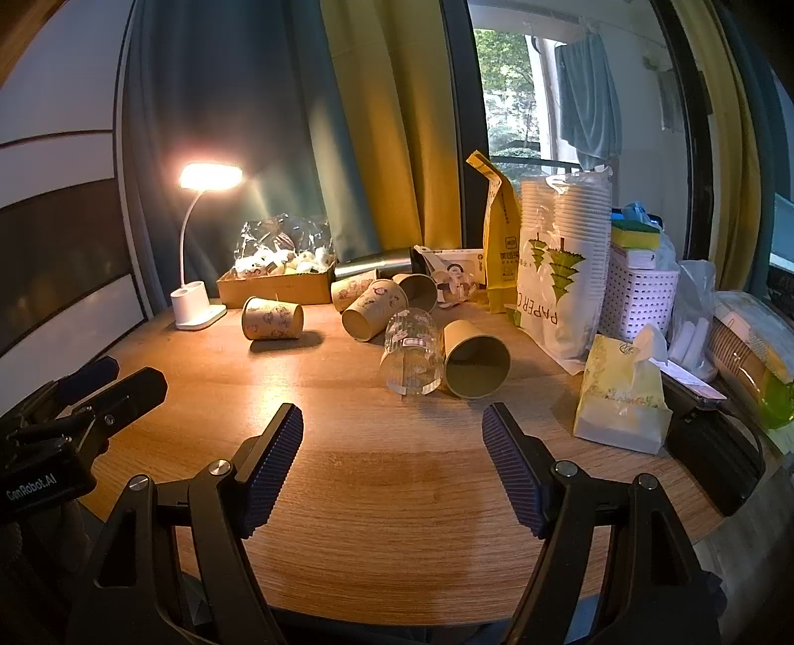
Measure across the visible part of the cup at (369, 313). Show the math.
True size ≈ 10.2 cm
Edges: (348, 333), (399, 286)
Apparent size = √((399 - 348)² + (333 - 286)²) = 69 px
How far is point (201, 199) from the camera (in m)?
0.561
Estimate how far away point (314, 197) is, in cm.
63.3
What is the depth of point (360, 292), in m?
0.514
